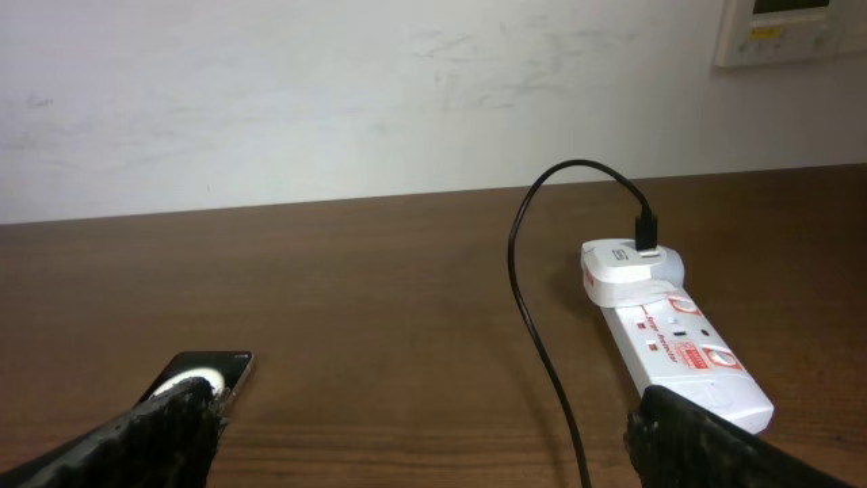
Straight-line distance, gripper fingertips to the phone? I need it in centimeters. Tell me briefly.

Right now, the phone is 31.5 cm from the gripper tips.

